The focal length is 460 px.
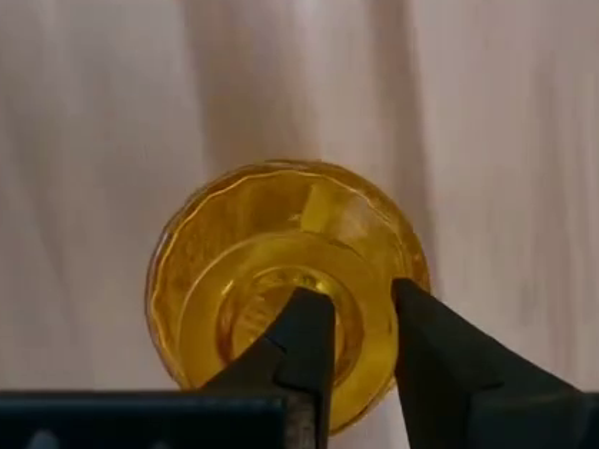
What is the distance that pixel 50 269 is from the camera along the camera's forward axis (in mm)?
188

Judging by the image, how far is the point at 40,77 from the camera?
0.18 m

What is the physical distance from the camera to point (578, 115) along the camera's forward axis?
0.620ft

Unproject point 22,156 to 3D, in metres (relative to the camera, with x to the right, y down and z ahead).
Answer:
(-0.105, -0.026, 0.180)

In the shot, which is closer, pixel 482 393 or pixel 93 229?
pixel 482 393

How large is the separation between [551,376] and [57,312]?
0.18 meters

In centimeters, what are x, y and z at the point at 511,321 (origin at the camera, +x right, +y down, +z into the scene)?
(9.5, 4.3, 20.3)

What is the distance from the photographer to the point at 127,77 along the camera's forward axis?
178 millimetres

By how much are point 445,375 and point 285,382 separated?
24mm

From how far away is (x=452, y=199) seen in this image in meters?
0.19

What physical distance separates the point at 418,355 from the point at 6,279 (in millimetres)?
174

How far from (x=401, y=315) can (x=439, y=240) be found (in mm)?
116

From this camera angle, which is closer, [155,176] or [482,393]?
[482,393]

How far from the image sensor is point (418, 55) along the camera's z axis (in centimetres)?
18.2

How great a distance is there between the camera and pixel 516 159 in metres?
0.19

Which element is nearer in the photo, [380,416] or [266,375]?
[266,375]

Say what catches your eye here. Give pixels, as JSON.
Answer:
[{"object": "amber vase", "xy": [286, 290]}]

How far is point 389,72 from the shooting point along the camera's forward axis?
0.18 m
